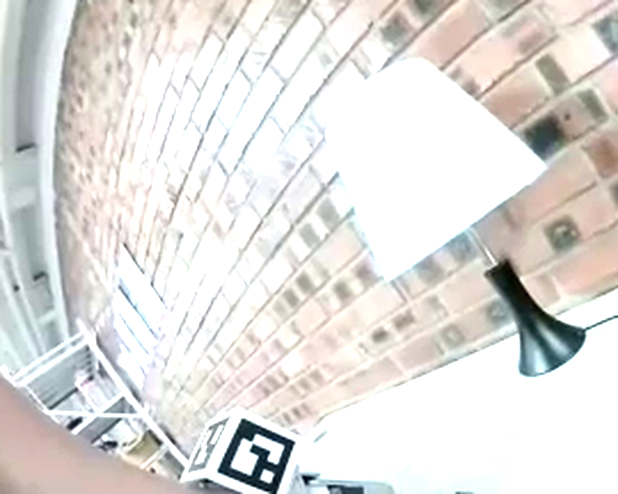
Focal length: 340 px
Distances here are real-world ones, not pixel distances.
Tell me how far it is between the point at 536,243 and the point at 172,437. 101.1 inches
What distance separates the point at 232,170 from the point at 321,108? 10.9 inches
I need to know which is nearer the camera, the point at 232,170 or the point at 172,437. the point at 232,170
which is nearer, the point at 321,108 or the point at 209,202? the point at 321,108
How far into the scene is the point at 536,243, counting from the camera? 16.1 inches
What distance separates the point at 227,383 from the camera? 48.1 inches
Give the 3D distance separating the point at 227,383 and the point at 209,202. 26.0 inches
